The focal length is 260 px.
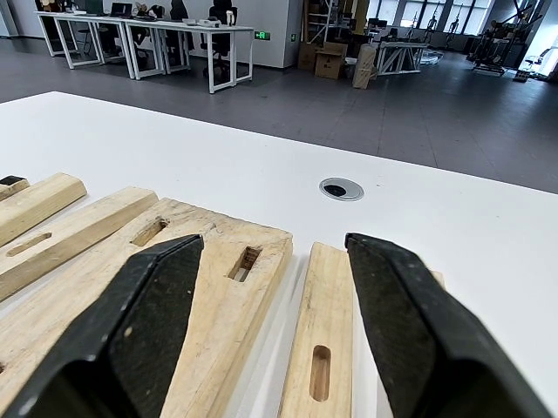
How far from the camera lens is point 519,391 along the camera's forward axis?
0.043m

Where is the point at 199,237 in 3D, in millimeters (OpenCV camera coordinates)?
(-29, 5, 99)

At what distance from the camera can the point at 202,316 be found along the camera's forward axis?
0.165 metres

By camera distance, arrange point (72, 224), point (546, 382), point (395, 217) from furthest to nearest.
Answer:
point (395, 217) → point (72, 224) → point (546, 382)

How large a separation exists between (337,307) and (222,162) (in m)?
0.282

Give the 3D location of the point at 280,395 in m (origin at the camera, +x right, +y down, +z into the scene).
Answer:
(0.002, 0.101, 0.157)

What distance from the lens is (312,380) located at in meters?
0.153

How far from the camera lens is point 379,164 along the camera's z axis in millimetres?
424

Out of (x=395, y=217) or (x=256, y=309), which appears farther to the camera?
(x=395, y=217)

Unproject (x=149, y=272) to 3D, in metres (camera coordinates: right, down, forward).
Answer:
(-0.032, 0.012, 0.067)

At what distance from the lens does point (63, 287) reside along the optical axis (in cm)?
17.5

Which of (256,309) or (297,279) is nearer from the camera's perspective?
(256,309)

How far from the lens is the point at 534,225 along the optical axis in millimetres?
319

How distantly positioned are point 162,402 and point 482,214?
15.41 inches

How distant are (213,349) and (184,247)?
0.296ft

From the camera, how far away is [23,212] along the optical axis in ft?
0.792

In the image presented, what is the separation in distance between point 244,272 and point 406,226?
7.82 inches

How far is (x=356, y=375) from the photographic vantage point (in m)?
0.171

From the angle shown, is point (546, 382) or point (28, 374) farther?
point (546, 382)

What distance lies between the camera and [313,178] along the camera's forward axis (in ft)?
1.217

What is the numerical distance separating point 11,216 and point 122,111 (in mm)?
376

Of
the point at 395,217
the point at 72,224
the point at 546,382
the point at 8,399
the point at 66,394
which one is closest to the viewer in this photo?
the point at 66,394

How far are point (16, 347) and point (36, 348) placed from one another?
1.1 cm
